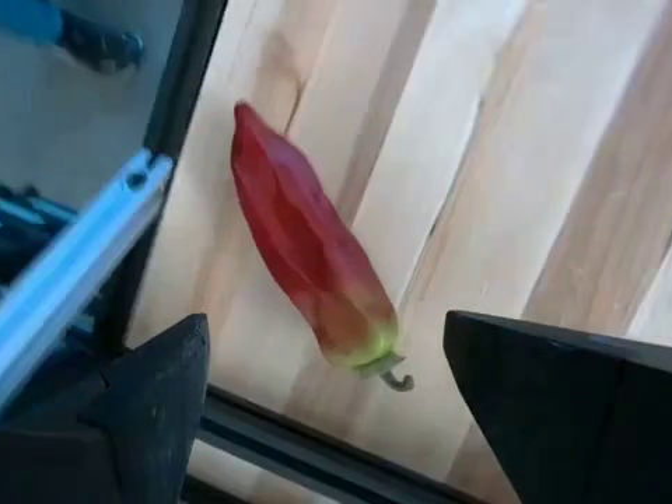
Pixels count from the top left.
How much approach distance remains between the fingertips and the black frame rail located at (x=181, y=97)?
14.8 cm

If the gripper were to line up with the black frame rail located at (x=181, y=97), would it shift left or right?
left

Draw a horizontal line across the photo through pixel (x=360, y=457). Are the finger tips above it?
yes

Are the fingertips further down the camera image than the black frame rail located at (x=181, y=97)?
yes

